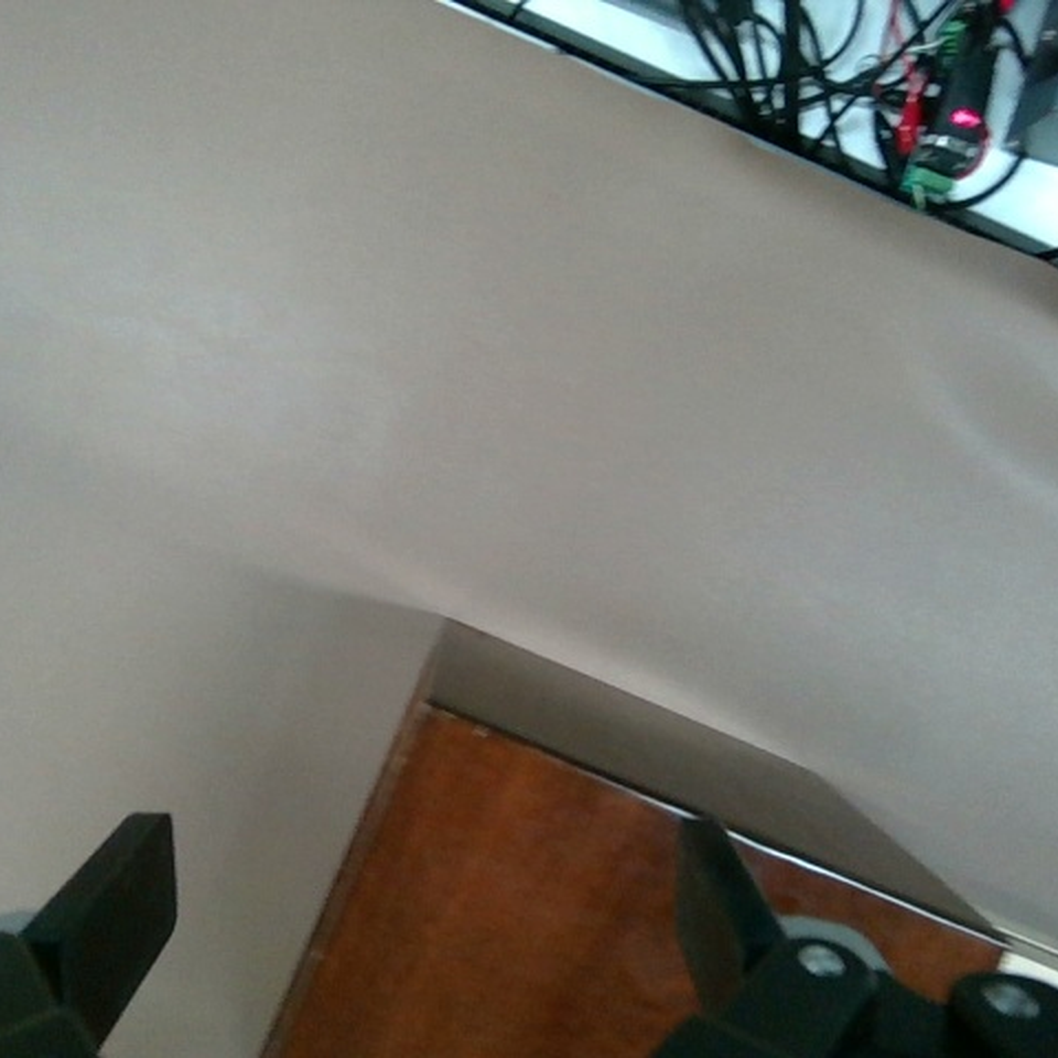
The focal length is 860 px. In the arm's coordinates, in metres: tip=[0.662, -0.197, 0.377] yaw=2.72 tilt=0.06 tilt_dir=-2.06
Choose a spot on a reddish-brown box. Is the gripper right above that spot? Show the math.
Reddish-brown box: pixel (541, 929)
Where the gripper would land: (461, 618)
Error right in the image: about 0.034 m
Error up in the image: about -0.100 m
Image right, in the arm's axes = (cos(yaw), sin(yaw)) = (cos(2.72), sin(2.72)) = (-0.912, 0.409)
Image up, in the arm's axes = (-sin(yaw), cos(yaw)) = (-0.409, -0.912)
Move = error right * image right + error up * image up = 0.034 * (-0.912, 0.409) + (-0.100) * (-0.409, -0.912) = (0.010, 0.105) m
Goal = tip + move = (0.662, -0.197) + (0.010, 0.105) = (0.672, -0.092) m
Distance to move = sqrt(0.010^2 + 0.105^2) = 0.105 m
Lined up (within 0.02 m)? 0.105 >= 0.02, so no
